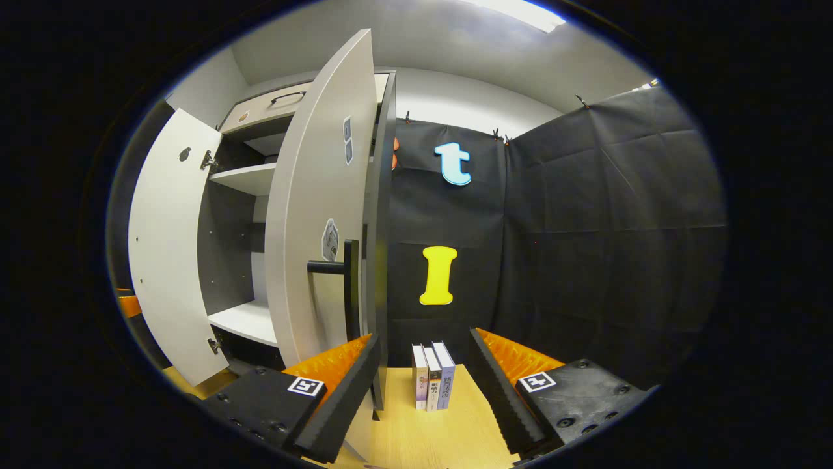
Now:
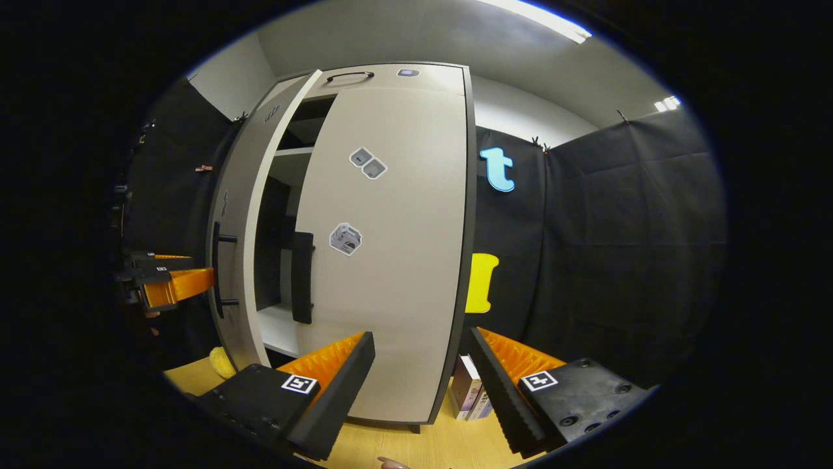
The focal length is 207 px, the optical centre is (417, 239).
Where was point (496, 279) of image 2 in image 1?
[456, 271]
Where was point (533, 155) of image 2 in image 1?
[493, 147]
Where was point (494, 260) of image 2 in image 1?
[453, 252]
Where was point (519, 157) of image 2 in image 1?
[477, 151]
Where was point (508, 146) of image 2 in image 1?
[466, 141]
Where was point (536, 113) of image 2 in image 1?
[499, 105]
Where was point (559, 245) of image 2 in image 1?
[520, 235]
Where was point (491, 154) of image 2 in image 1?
[446, 149]
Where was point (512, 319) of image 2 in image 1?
[480, 310]
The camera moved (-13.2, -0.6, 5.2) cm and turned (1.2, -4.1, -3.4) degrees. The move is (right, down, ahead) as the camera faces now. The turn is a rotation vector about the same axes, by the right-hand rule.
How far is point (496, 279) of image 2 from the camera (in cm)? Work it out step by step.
In image 1: (456, 271)
Lens distortion: too large to triangulate
Depth ≈ 97.6 cm
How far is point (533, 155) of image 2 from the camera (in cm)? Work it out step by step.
In image 1: (493, 147)
Lens distortion: too large to triangulate
Depth ≈ 105.3 cm
